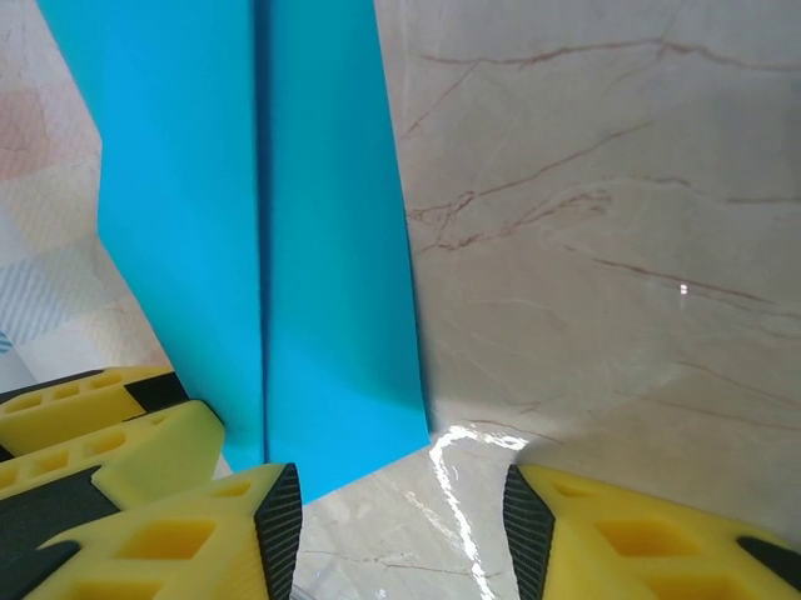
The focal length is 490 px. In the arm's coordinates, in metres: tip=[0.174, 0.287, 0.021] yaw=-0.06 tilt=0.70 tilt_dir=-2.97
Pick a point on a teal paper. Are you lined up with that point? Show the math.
Teal paper: pixel (168, 71)
Spot straight below the gripper: (442, 443)
Gap right in the picture ≈ -0.059 m
Gap up in the picture ≈ 0.067 m
Picture right, in the arm's axes = (cos(yaw), sin(yaw)) = (cos(-0.06), sin(-0.06)) = (0.998, -0.060)
Picture up, in the arm's axes = (-sin(yaw), cos(yaw)) = (0.060, 0.998)
Move = gap right × picture right + gap up × picture up = -0.059 × (0.998, -0.060) + 0.067 × (0.060, 0.998) = (-0.055, 0.070) m
Goal = tip + move = (0.174, 0.287) + (-0.055, 0.070) = (0.119, 0.357) m
Distance to move = √((-0.055)² + 0.070²) = 0.089 m
Lined up (within 0.02 m)? 0.089 ≥ 0.02, so no
